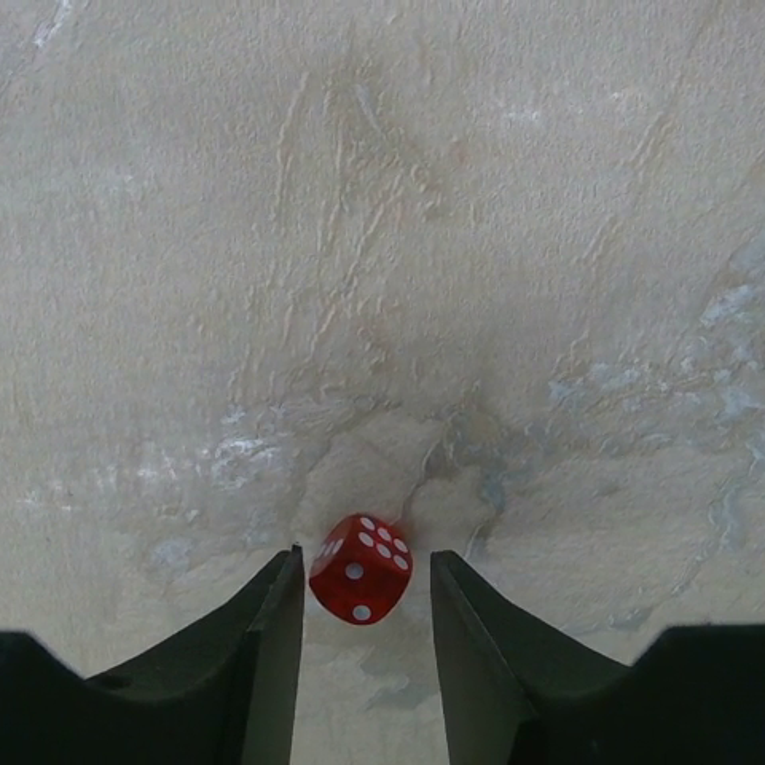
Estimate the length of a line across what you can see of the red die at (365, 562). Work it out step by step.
Physical span ≈ 2.3 cm
Opposite edges: (338, 617), (385, 523)
Apparent span = √((385 - 338)² + (617 - 523)²) = 105 px
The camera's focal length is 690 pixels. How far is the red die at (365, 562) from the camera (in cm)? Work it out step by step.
Distance = focal length · physical span / apparent span = 690 · 2.3 / 105 = 15.1 cm
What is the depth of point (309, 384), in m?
0.15
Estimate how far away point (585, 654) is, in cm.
8.2
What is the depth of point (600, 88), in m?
0.13
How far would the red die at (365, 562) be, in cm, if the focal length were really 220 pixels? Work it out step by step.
Distance = focal length · physical span / apparent span = 220 · 2.3 / 105 = 4.8 cm
